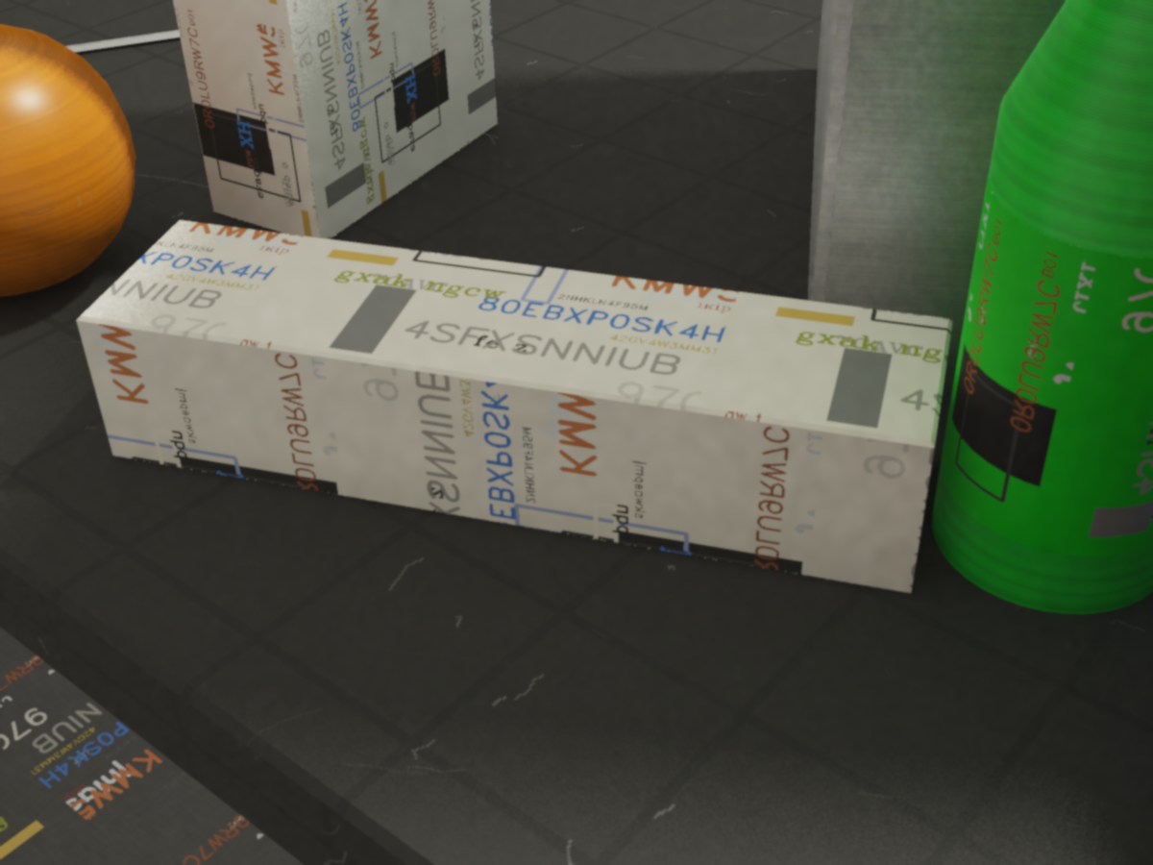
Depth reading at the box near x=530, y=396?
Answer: Depth: 11.1 inches.
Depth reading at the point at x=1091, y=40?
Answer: Depth: 8.9 inches.
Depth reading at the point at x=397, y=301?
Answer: Depth: 12.1 inches.
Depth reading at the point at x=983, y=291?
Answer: Depth: 10.2 inches.
